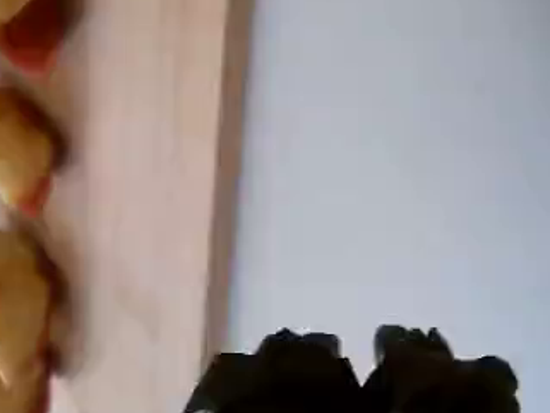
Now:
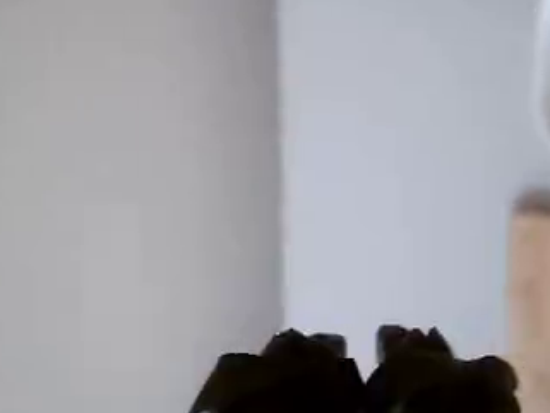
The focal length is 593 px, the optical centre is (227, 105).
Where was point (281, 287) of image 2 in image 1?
out of view
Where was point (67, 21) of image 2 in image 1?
out of view
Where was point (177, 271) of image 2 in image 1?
out of view
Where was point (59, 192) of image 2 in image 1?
out of view
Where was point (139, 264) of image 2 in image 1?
out of view
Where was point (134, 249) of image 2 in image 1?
out of view
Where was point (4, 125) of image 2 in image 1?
out of view
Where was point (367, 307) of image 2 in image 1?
out of view
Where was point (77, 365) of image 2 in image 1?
out of view
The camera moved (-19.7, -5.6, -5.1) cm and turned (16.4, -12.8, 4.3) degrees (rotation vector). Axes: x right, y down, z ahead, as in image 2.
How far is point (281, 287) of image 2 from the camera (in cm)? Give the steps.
In image 1: out of view, so can't triangulate
Depth by eye ≈ 46.3 cm
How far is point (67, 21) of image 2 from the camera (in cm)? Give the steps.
In image 1: out of view, so can't triangulate
Depth by eye ≈ 37.7 cm
